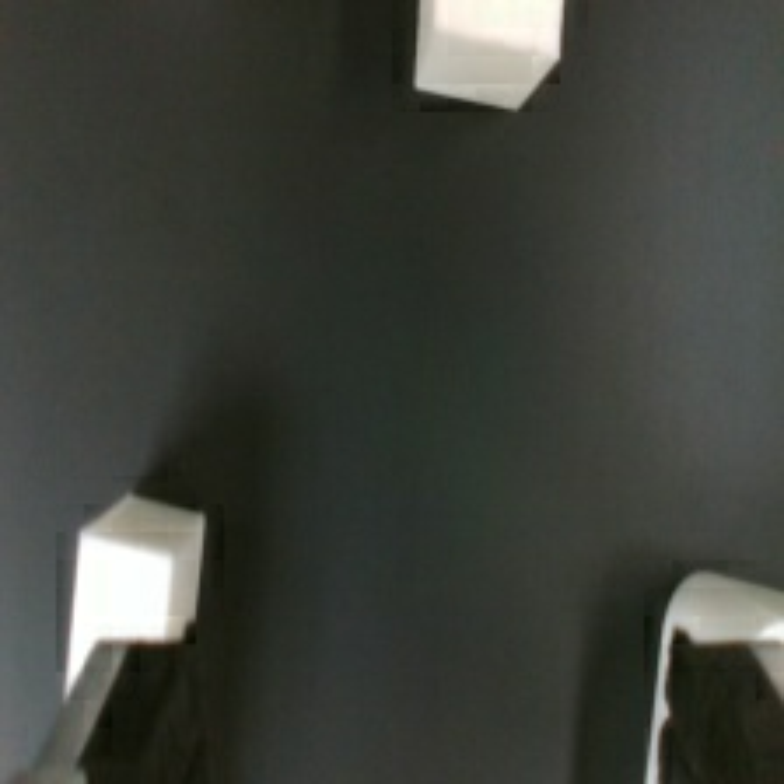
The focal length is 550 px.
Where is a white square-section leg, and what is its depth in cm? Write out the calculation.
Location: (495, 54)
Endpoints: (418, 54), (558, 54)
Span in the image = 558 - 418 = 140 px
True span: about 3.5 cm
Depth = focal length * true span / span in the image = 550 * 3.5 / 140 = 13.8 cm
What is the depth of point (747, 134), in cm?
17.1
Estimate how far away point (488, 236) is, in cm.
16.3
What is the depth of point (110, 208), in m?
0.151
